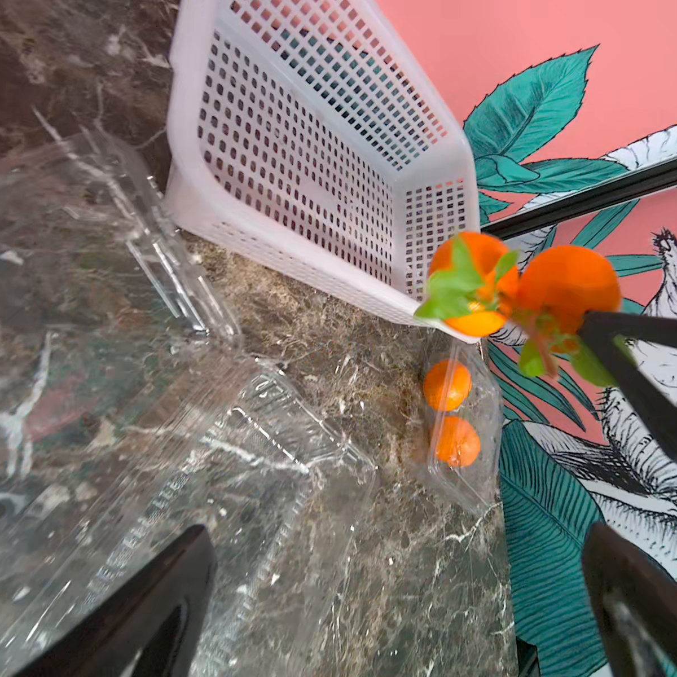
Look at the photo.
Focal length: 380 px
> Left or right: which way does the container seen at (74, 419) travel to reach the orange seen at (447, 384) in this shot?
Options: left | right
right
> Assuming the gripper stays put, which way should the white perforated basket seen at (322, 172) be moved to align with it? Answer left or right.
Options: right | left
right
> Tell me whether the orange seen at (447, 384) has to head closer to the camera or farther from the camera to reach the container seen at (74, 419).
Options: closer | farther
closer
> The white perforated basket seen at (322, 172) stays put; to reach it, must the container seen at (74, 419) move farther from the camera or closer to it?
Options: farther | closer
farther
